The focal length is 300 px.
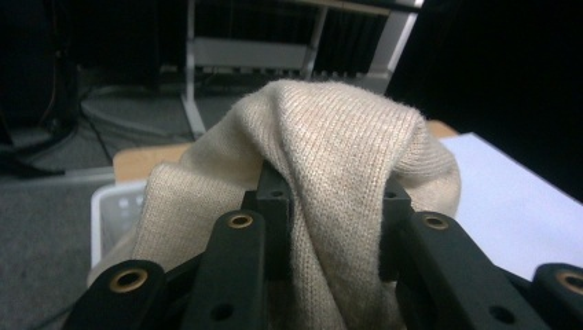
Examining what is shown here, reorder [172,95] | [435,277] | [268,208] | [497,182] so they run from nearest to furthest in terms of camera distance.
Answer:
[435,277] < [268,208] < [497,182] < [172,95]

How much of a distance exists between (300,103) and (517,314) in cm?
7.2

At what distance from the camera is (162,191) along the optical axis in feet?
0.344

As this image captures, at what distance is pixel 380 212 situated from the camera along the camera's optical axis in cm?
8.0

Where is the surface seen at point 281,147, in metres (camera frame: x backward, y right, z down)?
(-0.092, -0.003, -0.005)

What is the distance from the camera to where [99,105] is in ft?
5.341

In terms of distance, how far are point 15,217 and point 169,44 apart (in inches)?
45.26

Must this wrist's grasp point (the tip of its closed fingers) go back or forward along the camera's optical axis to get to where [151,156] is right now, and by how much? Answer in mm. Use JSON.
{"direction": "forward", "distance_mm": 349}

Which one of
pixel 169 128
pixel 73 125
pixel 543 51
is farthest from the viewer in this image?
pixel 169 128

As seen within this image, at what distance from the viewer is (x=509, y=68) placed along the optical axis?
1.290 metres

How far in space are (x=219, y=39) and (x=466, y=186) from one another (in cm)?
160.6

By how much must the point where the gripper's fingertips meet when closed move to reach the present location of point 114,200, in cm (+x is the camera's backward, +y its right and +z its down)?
(-21.7, -20.6, 3.1)

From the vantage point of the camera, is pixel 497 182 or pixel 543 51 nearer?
pixel 497 182

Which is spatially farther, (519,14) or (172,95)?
(172,95)

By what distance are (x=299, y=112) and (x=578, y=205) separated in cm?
76.3

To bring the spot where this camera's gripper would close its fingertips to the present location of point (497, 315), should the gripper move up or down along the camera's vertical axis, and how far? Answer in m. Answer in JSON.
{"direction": "down", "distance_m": 0.017}

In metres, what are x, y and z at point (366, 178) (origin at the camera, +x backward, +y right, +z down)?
(-0.082, 0.020, 0.003)

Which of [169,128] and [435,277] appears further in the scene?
[169,128]

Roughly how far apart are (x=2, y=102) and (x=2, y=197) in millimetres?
383

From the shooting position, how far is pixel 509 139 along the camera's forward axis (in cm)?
132.9

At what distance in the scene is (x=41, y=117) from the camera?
124.4cm

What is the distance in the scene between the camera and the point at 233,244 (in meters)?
0.066

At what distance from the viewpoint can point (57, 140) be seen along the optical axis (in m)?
1.294

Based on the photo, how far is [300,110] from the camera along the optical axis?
0.093m

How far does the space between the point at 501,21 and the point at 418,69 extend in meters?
0.407

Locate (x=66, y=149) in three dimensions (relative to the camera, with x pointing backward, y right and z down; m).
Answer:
(-1.323, -1.005, -0.072)

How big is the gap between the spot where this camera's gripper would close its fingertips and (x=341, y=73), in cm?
283.2
